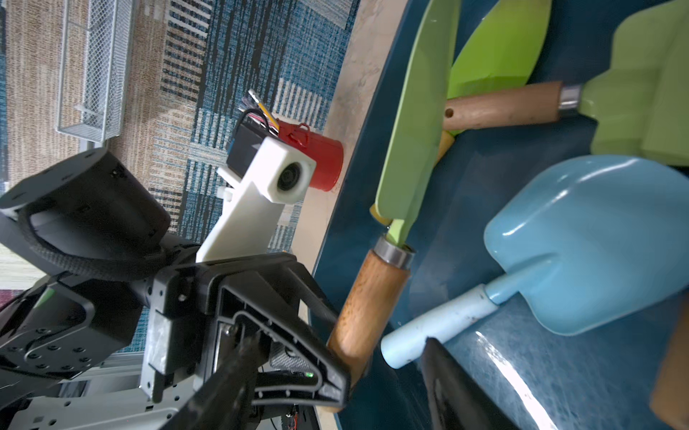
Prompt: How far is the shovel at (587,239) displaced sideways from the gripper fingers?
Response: right: 136 millimeters

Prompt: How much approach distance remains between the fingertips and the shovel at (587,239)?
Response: 53 millimeters

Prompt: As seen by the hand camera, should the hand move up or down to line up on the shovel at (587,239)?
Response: up

